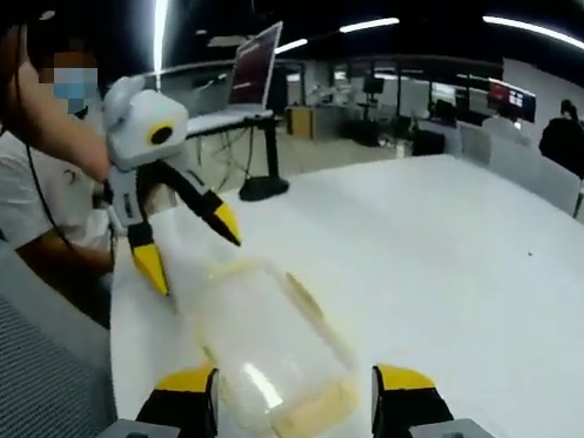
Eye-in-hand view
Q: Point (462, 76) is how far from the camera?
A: 348.9 centimeters
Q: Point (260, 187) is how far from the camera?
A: 46.7 centimeters
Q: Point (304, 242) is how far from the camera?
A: 33.9 centimeters
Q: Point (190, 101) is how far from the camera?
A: 465.2 centimeters
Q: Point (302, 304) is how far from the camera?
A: 23.8 centimeters
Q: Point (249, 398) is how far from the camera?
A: 15.0 centimeters
